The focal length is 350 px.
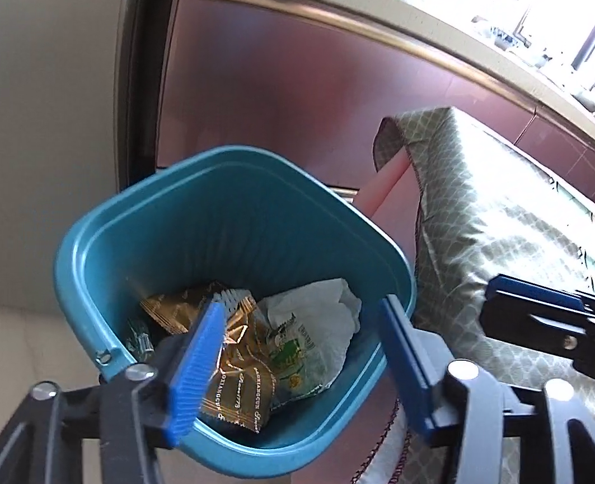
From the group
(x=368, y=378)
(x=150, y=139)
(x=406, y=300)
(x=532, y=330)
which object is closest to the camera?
(x=532, y=330)

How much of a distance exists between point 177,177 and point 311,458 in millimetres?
199

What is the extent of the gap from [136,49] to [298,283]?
0.361 m

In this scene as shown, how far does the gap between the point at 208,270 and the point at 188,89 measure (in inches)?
10.91

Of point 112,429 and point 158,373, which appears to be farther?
point 158,373

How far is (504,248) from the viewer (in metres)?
0.211

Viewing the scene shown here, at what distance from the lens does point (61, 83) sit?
0.296 m

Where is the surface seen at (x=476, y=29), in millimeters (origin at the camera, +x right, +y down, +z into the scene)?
(433, -501, 628)

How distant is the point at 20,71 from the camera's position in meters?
0.263

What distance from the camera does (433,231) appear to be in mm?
251

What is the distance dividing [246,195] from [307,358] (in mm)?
143

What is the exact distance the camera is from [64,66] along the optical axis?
282 millimetres

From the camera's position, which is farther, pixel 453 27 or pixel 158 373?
pixel 453 27

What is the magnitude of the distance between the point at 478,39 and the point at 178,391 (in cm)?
62.3

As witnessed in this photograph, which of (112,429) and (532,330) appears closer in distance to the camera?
(112,429)

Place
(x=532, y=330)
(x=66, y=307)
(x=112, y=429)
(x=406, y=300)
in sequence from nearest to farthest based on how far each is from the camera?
(x=112, y=429) → (x=532, y=330) → (x=66, y=307) → (x=406, y=300)

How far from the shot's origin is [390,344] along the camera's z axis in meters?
0.102

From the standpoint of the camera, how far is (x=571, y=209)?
13.01 inches

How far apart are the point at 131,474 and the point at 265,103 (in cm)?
50.8

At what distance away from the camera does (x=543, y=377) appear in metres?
0.150

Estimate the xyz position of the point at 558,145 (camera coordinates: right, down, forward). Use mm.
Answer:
(682, -236, 681)

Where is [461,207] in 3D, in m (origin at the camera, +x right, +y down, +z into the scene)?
(0.123, -0.024, 0.238)

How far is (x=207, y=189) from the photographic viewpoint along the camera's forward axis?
26.8cm
